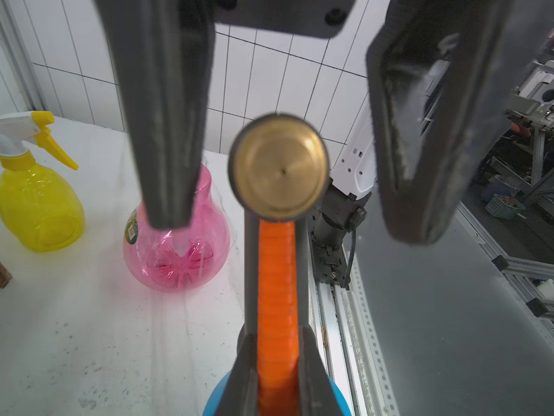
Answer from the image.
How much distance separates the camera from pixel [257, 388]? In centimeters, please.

I'd say 6.8 cm.

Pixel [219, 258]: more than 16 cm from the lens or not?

Yes

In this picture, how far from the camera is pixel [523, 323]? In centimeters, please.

Around 50.5 cm.

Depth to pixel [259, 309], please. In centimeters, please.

Around 7.3 cm.

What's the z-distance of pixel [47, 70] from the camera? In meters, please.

Close to 0.526 m.

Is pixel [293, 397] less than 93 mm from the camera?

Yes

